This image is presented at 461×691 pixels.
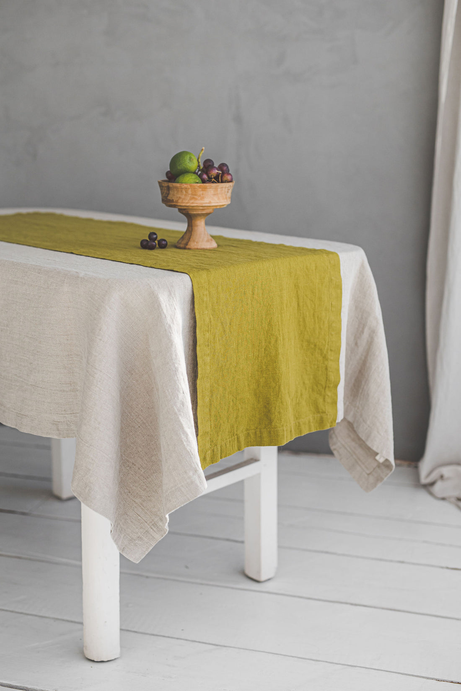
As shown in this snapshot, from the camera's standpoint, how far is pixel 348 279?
160cm

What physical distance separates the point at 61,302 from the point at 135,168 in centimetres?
146

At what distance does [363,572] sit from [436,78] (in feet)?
4.92

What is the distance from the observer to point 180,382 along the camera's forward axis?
4.01 ft

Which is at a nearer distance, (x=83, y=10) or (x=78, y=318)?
(x=78, y=318)

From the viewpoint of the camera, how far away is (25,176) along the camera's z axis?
2.78 meters

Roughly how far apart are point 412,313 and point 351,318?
33.6 inches

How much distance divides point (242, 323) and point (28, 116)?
1.74 m

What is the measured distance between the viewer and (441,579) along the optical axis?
5.95 feet

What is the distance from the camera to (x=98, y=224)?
2.01 meters

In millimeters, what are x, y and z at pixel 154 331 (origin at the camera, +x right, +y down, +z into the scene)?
(-128, -24, 1233)

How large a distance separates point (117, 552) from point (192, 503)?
790mm

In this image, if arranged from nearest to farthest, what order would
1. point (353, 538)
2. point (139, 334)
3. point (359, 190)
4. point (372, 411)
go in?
point (139, 334), point (372, 411), point (353, 538), point (359, 190)

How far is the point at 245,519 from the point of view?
1787 millimetres

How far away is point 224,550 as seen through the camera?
6.36 ft

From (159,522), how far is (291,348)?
1.45 feet

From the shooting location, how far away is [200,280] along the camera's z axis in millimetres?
1305

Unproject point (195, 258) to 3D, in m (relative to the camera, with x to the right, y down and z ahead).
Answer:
(-0.07, -0.17, 1.45)

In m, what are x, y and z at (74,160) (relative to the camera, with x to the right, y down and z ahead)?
(-0.58, -0.69, 2.72)

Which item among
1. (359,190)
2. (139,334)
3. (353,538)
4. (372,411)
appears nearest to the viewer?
(139,334)

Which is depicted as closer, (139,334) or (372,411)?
(139,334)

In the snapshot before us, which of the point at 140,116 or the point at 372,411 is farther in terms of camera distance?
the point at 140,116

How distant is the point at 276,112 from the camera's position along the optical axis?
244 cm
